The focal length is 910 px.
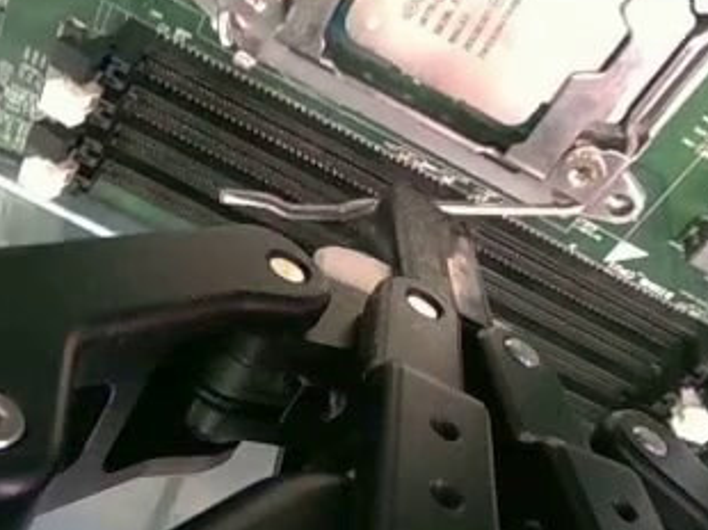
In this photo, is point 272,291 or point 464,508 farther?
point 272,291

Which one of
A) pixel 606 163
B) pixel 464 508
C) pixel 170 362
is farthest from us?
pixel 606 163

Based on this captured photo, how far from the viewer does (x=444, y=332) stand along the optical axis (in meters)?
0.117

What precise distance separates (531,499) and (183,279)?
0.046m

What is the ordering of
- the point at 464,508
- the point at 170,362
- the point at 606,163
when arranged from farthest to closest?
the point at 606,163, the point at 170,362, the point at 464,508

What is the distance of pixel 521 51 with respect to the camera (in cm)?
16.2

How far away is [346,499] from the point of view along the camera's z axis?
0.086 meters

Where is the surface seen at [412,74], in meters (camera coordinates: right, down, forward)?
(0.011, -0.035, 0.168)

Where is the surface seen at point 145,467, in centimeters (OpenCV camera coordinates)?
(-2.4, 2.4, 10.4)

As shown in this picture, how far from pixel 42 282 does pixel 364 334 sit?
4.1 cm

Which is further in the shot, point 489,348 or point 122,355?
point 489,348

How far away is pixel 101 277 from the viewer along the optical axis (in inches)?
3.62

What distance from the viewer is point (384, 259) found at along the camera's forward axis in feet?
0.454

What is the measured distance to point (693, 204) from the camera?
0.183 m

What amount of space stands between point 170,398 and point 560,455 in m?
0.045

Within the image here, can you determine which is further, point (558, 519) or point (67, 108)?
point (67, 108)

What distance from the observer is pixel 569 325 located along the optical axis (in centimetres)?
20.5

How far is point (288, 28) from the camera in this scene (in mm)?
169

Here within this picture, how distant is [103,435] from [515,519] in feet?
0.152

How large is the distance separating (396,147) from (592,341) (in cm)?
6.4

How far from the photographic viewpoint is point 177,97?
186 mm

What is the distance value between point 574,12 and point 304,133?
5.9 centimetres

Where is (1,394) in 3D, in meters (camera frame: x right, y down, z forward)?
(-0.028, 0.010, 0.072)
